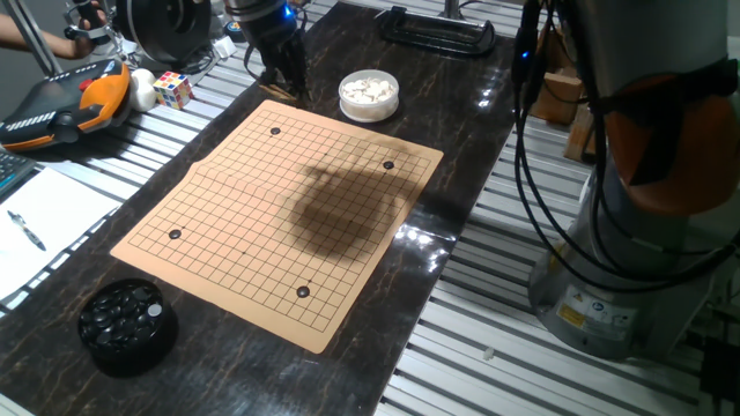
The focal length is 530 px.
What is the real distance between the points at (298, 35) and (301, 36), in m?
0.004
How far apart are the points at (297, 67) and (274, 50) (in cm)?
6.4
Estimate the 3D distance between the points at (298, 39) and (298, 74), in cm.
5.2
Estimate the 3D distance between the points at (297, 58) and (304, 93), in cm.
6.3
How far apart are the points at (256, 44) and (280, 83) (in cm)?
6.2
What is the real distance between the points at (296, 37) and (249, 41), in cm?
9.8
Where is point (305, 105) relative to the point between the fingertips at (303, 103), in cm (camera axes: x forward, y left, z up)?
-1.4, -0.5, -0.6
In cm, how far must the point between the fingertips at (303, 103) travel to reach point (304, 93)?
1.8
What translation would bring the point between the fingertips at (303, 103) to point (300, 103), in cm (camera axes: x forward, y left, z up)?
-2.3, 0.3, -0.5
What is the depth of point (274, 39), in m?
0.722
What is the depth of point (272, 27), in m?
0.709
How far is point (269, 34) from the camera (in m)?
0.714
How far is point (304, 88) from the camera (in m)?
0.829
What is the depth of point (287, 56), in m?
0.758
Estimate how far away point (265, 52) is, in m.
0.735
